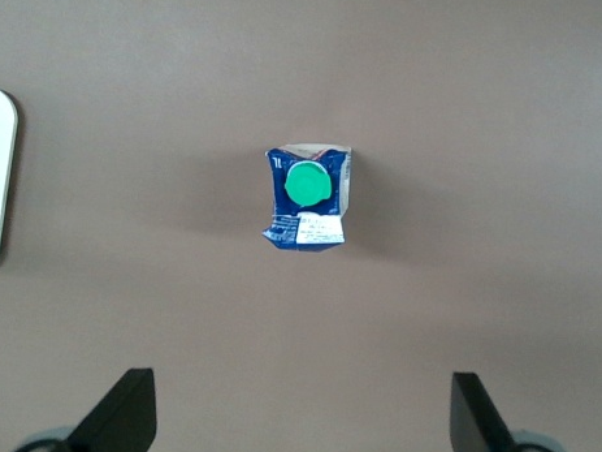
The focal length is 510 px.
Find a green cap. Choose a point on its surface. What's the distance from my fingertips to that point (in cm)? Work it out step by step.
Where the fingertips would meet: at (308, 384), depth ≈ 16.4 cm
Green cap: at (307, 180), depth ≈ 37.6 cm
Ahead = object depth − fingertip depth = 37.6 − 16.4 = 21.2 cm
Right of the fingertips ≈ -1.5 cm
Down from the fingertips ≈ -7.5 cm
Total distance = √(ahead² + right² + down²) = √(21.2² + (-1.5)² + (-7.5)²) = 22.5 cm
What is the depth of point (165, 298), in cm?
60.1
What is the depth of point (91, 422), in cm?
11.9
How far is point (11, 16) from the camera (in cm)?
56.1
